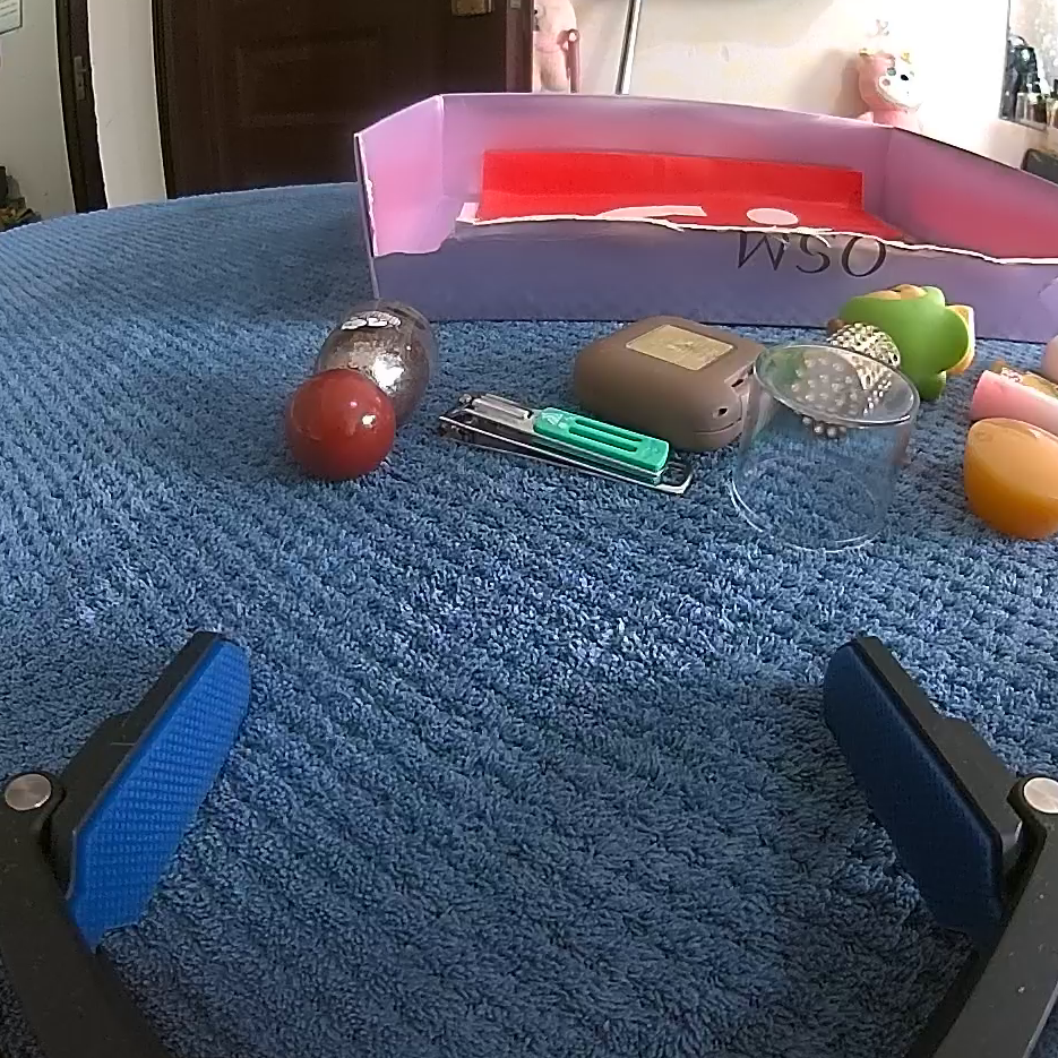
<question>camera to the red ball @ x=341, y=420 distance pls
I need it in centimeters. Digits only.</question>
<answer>15.4</answer>
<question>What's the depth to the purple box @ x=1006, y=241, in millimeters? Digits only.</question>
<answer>300</answer>
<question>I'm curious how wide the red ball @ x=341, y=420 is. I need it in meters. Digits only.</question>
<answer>0.026</answer>
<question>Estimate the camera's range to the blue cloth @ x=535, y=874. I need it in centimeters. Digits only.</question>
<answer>8.3</answer>
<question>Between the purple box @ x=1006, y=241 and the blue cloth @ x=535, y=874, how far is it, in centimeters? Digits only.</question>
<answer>37.2</answer>
